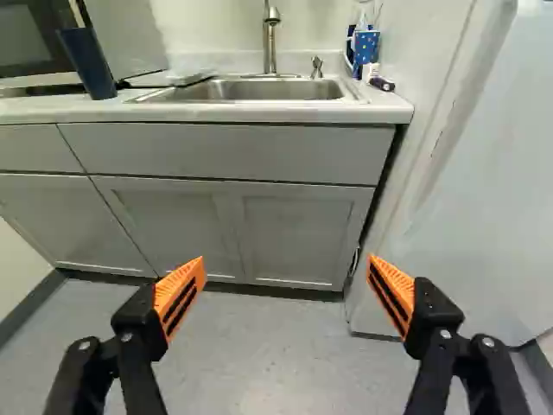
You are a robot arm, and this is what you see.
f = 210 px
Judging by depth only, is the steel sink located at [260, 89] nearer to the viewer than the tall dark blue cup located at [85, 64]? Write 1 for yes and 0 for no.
0
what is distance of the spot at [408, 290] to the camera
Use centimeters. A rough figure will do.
13 cm.
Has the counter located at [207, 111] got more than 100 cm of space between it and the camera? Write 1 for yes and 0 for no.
0
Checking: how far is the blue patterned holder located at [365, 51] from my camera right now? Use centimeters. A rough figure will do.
72 cm.
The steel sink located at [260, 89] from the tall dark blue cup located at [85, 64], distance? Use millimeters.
549 mm.
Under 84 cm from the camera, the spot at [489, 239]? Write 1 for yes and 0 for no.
1
